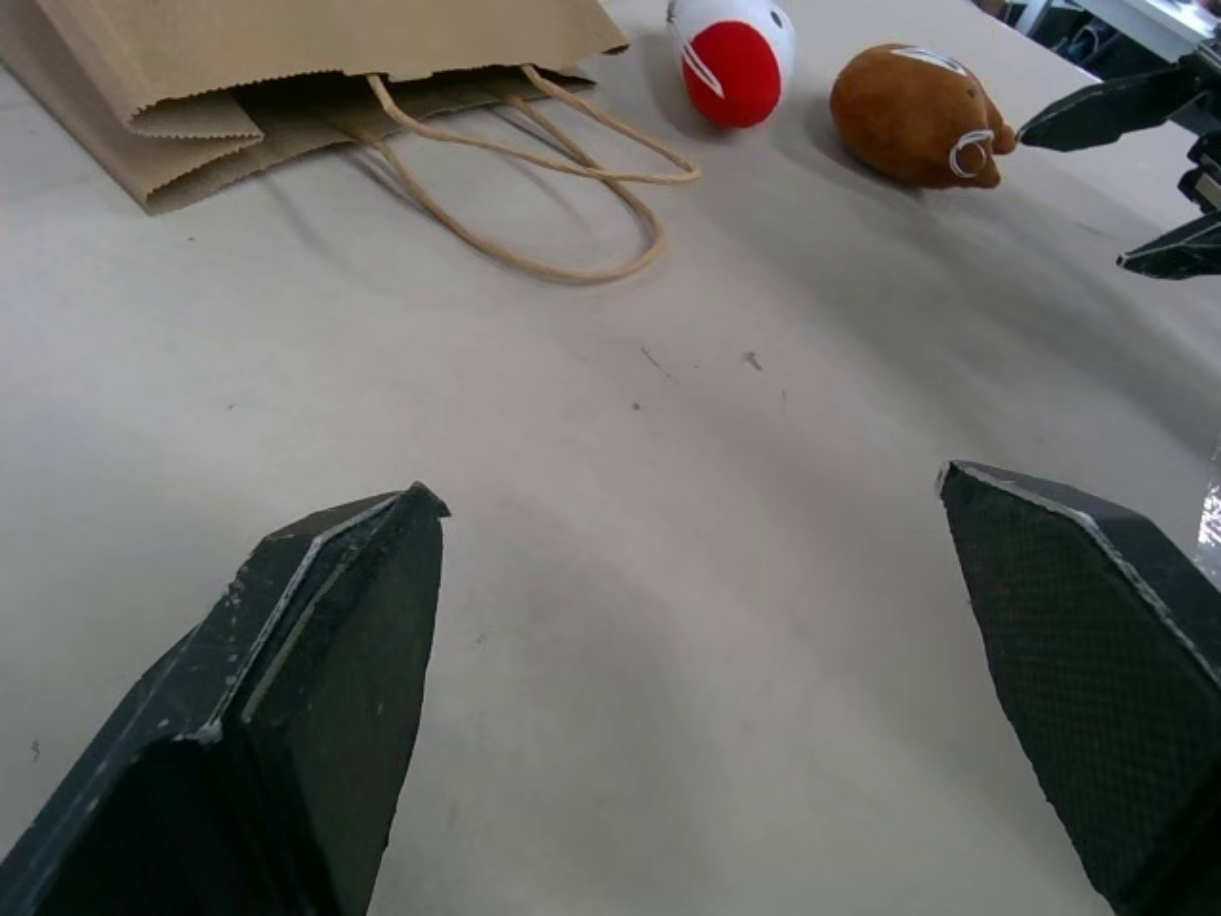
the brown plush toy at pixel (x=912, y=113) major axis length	7.8 cm
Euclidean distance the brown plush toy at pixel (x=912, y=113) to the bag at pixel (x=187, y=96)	27.6 cm
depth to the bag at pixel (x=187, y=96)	19.0 cm
